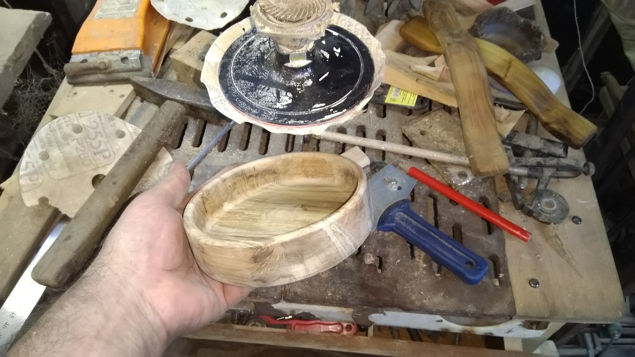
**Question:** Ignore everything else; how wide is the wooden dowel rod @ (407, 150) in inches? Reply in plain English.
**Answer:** Just about 0.4 inches.

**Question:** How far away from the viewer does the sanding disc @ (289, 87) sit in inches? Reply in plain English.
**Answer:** Maybe 23.2 inches.

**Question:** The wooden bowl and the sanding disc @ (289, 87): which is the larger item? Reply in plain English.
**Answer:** The sanding disc is bigger.

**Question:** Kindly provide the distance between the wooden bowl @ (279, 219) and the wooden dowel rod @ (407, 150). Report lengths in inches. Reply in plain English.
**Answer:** 8.1 inches or so.

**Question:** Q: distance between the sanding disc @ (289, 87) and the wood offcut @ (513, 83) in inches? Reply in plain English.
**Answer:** Around 11.2 inches, point to point.

